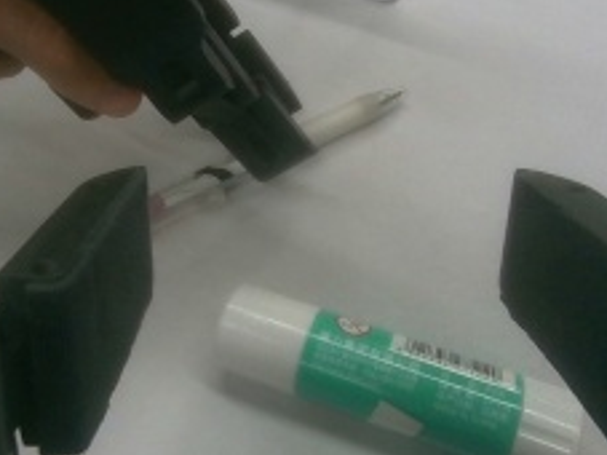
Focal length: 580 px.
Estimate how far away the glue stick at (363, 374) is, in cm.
14.4
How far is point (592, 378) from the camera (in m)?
0.078
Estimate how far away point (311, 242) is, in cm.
20.9
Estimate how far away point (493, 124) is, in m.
0.241
